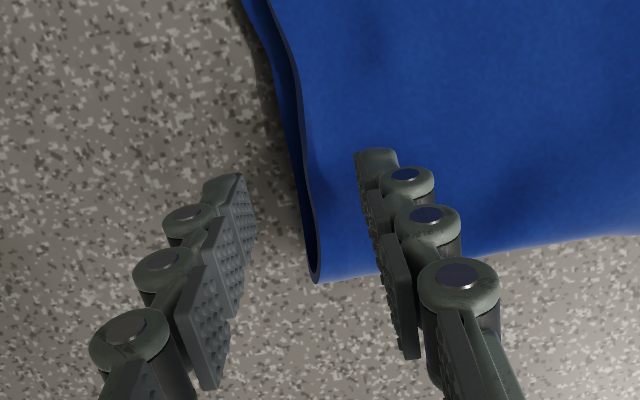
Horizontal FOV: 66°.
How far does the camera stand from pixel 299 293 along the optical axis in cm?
24.4

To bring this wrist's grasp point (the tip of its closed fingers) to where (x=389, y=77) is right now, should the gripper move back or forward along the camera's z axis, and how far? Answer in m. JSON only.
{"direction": "forward", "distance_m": 0.040}

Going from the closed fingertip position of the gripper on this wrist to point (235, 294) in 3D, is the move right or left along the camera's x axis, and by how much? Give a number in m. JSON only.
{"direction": "left", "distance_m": 0.018}

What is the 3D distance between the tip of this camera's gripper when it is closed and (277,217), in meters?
0.083

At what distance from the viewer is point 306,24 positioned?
0.598ft

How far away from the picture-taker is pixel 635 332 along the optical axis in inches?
10.13

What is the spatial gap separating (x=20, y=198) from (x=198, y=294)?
0.534ft

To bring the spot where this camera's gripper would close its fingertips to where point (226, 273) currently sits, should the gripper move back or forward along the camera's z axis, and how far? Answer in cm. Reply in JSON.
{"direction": "back", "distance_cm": 2.1}

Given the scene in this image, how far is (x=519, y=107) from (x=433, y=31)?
0.153 ft

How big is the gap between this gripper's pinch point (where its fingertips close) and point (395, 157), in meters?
0.034

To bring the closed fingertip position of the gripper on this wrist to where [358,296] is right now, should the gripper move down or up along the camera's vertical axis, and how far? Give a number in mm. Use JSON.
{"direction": "down", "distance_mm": 42}

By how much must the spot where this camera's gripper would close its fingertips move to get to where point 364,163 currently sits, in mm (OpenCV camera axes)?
(18, -17, 1)

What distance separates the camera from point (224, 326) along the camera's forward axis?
0.119 m

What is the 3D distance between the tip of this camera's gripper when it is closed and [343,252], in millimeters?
45

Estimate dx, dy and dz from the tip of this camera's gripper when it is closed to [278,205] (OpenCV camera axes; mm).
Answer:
(-14, -3, 79)

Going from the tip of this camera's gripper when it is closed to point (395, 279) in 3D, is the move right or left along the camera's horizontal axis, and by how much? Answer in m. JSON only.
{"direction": "right", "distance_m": 0.020}

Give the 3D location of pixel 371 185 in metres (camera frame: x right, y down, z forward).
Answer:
(0.015, -0.004, 0.140)

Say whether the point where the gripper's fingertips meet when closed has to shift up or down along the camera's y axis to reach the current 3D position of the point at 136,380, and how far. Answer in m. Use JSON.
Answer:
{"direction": "down", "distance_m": 0.025}

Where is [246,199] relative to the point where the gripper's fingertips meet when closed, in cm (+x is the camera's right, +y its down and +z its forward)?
(-1.9, -0.6, 1.3)

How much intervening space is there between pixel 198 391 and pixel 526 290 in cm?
17.7
